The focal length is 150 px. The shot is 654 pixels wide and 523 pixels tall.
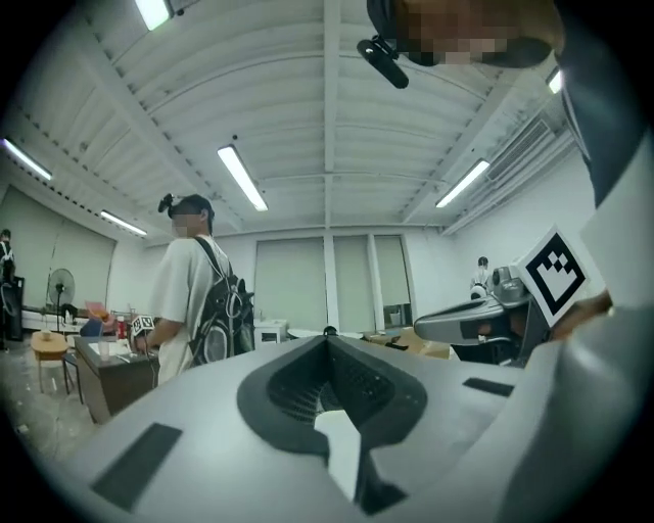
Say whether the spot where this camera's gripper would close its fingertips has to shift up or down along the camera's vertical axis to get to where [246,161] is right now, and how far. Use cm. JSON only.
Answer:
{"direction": "up", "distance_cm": 140.1}

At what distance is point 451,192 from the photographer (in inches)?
79.89

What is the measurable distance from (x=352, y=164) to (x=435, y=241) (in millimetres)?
3078

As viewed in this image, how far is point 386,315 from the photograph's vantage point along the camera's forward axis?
3.255m

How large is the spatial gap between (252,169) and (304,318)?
2900 millimetres

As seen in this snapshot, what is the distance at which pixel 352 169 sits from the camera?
6.853 feet

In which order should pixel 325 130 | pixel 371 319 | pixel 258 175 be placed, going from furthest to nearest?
pixel 371 319 > pixel 258 175 > pixel 325 130

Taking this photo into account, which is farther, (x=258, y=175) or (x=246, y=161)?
(x=258, y=175)

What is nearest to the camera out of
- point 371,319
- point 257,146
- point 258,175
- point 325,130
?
point 325,130

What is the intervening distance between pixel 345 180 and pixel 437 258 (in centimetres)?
303.4

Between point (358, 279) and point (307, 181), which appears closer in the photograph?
point (307, 181)

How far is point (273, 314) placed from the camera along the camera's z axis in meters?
3.157

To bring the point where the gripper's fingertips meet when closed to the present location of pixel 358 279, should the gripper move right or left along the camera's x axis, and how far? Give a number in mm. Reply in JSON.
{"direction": "right", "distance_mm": 693}

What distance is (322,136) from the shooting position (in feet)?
5.041

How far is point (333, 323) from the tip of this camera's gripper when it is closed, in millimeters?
3272

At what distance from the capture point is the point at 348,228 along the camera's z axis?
363.3 cm

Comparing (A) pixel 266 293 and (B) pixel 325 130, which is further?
(A) pixel 266 293

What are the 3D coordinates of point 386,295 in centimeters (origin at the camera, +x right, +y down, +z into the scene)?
(135.1, 79.1, 334.1)

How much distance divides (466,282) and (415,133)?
12.717 feet

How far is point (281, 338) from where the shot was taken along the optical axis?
255.1cm

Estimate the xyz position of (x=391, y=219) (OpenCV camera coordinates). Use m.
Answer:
(1.519, -0.988, 3.419)

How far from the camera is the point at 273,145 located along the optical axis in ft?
5.201

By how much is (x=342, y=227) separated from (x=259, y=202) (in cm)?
205.3

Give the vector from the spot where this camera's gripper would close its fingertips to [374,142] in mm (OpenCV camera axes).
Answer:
(587, -1549, 1516)

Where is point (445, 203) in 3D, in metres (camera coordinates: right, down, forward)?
(2.177, -1.061, 2.364)

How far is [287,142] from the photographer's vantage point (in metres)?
1.574

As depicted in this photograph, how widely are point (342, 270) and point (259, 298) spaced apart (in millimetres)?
1985
